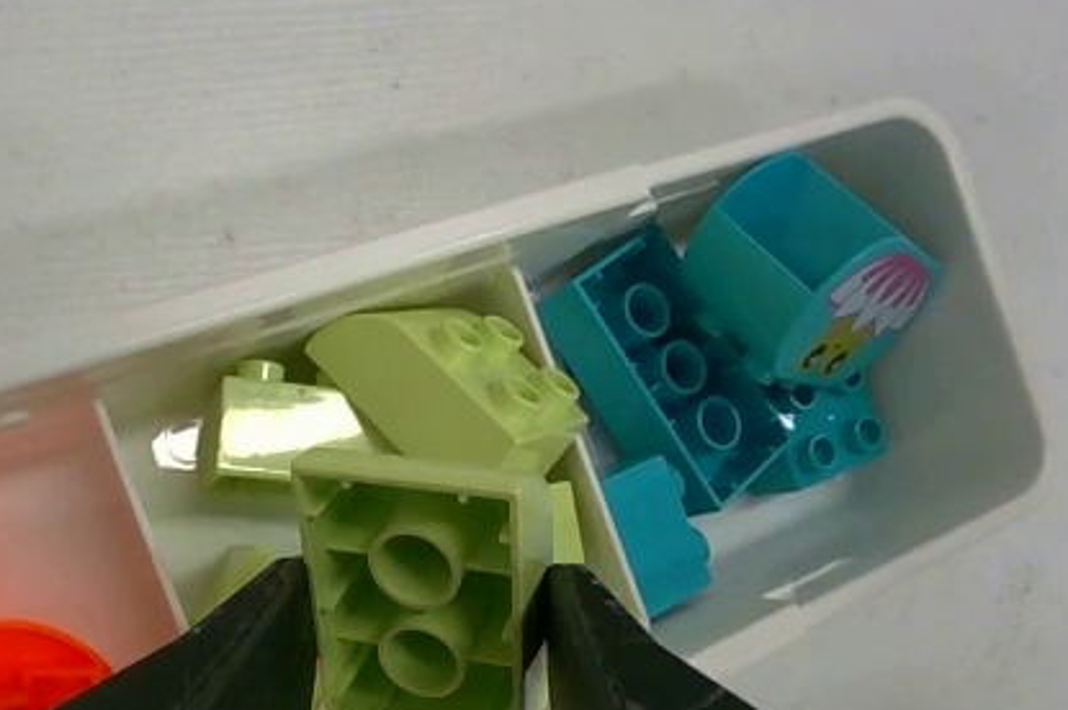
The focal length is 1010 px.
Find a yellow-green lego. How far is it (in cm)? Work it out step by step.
Pixel: (443, 382)
Edges: (317, 366), (574, 402)
Size in pixels = √((574 - 317)² + (402 - 366)²) = 260 px
Real size ≈ 5.1 cm
Depth = focal length × real size / size in pixels = 1010 × 5.1 / 260 = 19.8 cm
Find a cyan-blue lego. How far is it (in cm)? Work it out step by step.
Pixel: (667, 551)
Edges: (635, 467), (685, 599)
Size in pixels = √((685 - 635)² + (599 - 467)²) = 141 px
Real size ≈ 3.1 cm
Depth = focal length × real size / size in pixels = 1010 × 3.1 / 141 = 22.2 cm
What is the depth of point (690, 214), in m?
0.234
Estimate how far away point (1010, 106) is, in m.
0.320
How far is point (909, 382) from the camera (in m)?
0.255
